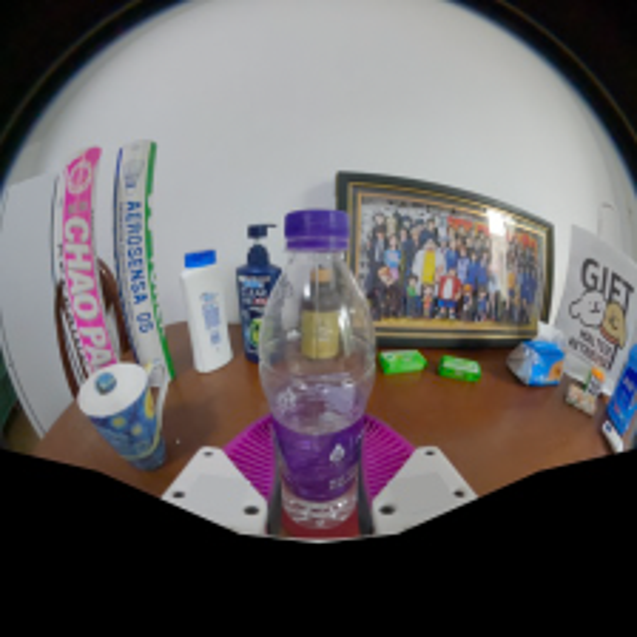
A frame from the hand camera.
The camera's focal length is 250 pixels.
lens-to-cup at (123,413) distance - 151mm
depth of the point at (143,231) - 263mm
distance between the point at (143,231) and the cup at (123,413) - 242mm
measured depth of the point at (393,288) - 472mm
